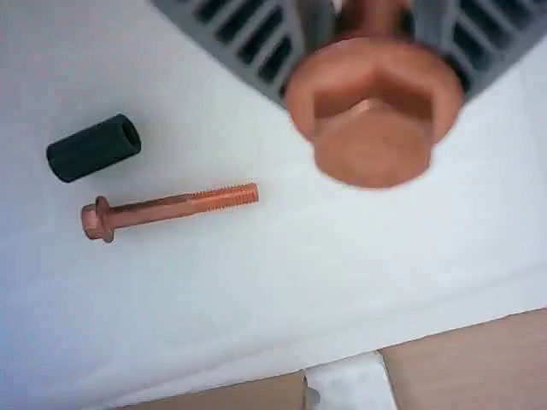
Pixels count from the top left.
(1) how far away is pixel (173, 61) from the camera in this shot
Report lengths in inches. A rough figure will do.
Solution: 12 inches
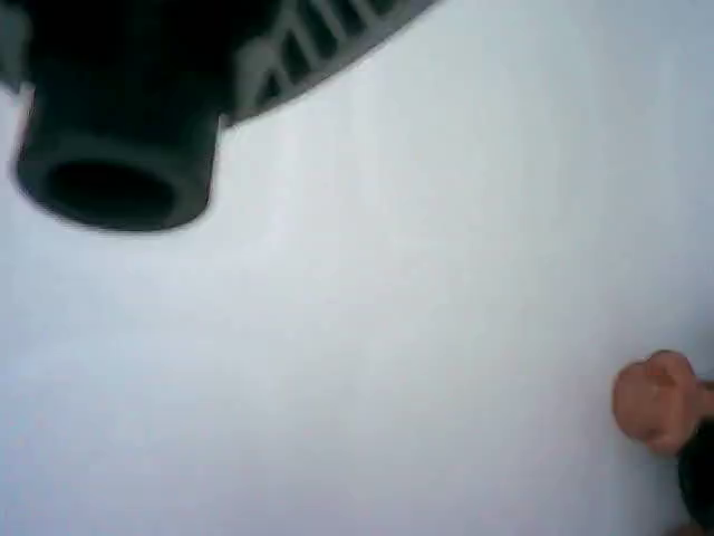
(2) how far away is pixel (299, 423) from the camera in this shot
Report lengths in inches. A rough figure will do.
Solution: 9 inches
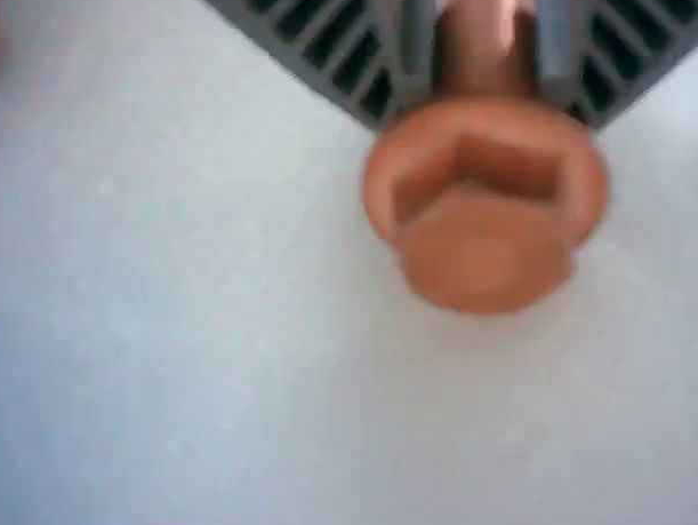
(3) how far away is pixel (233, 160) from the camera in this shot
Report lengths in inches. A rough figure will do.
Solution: 5 inches
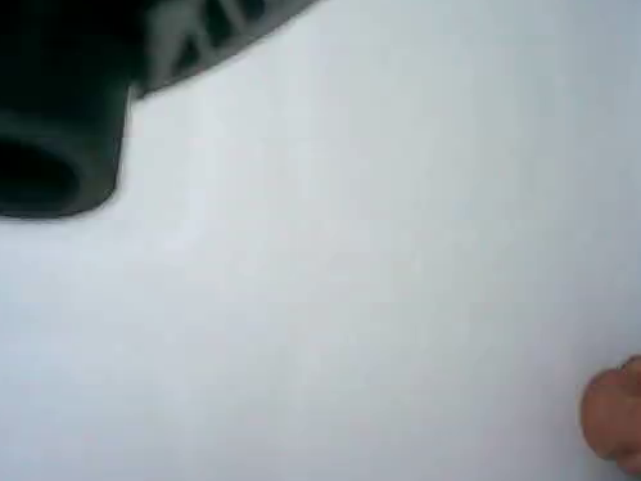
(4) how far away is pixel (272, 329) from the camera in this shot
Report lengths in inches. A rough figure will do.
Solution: 9 inches
